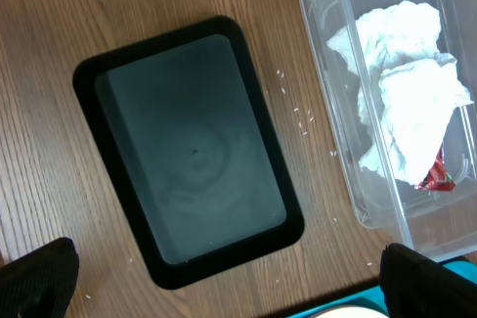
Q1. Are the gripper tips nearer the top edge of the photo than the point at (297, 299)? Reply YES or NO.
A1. YES

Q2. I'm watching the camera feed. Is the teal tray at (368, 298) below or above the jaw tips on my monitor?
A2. below

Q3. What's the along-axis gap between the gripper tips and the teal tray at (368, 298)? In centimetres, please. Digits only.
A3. 22.2

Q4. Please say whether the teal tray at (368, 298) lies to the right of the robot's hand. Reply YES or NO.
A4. YES

